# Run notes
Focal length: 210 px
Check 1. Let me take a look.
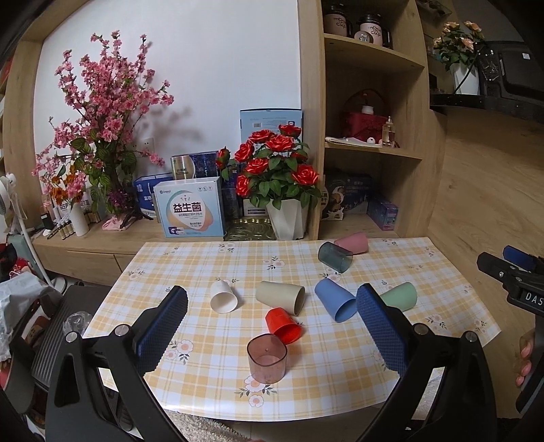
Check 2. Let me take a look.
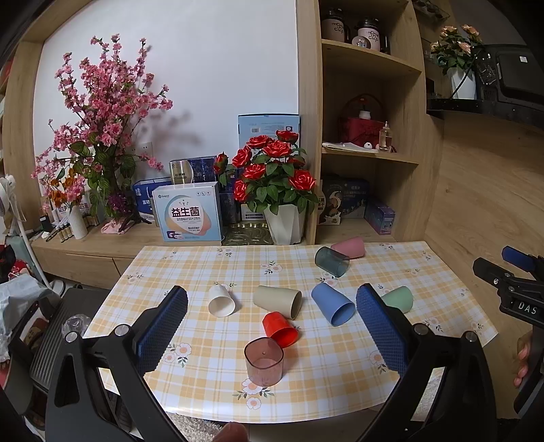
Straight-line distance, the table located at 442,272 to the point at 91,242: 65.4 in.
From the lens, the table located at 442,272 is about 22.6 in away.
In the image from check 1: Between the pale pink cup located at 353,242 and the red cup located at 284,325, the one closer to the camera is the red cup.
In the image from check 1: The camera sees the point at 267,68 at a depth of 30.9 in.
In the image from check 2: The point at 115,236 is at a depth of 35.4 in.
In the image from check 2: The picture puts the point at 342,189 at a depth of 35.6 in.
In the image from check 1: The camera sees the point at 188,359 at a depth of 13.7 in.
